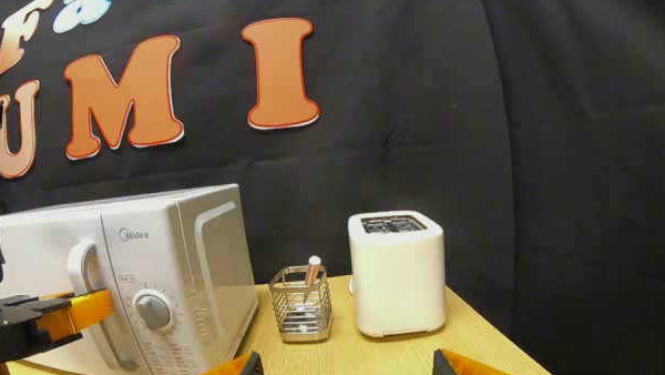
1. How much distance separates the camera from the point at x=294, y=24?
73.4cm.
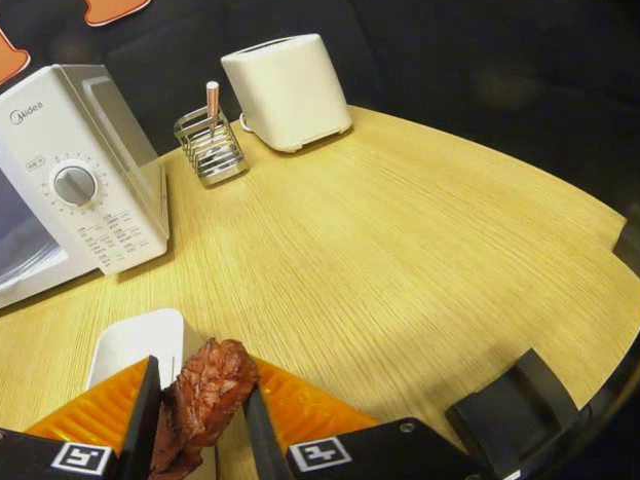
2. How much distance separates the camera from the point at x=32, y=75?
15.3cm.
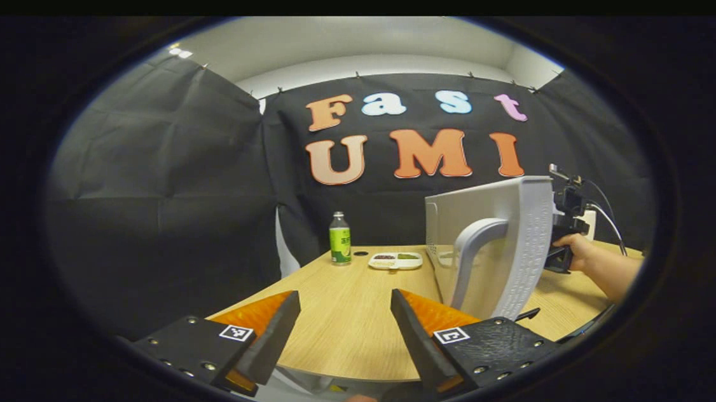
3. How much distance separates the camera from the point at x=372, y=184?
99.7cm.
